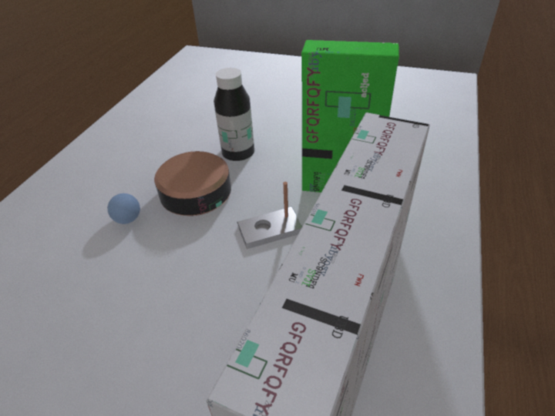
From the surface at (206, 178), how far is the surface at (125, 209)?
approximately 9.3 cm

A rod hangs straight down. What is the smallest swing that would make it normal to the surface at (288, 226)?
approximately 1 degree

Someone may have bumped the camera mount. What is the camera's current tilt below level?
approximately 43 degrees

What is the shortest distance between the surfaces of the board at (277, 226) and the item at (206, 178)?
approximately 3.6 cm

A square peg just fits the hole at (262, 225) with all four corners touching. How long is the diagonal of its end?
approximately 1.8 cm

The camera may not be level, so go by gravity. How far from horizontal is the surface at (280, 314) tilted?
approximately 0 degrees

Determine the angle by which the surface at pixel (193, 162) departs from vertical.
approximately 90 degrees

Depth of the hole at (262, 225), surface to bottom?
approximately 0.6 cm

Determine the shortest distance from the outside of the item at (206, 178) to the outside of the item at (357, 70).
approximately 8.4 cm

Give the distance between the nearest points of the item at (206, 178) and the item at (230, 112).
approximately 3.2 cm

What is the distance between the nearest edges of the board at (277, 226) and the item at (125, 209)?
approximately 11.0 cm

